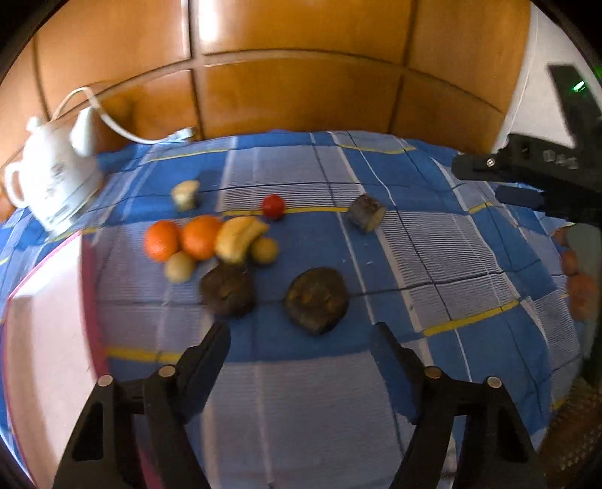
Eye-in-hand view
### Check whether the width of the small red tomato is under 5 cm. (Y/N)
Y

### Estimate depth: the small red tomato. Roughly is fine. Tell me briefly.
Around 23 cm.

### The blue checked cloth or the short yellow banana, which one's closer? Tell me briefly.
Closer: the short yellow banana

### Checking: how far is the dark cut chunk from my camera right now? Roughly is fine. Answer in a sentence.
The depth is 22 cm.

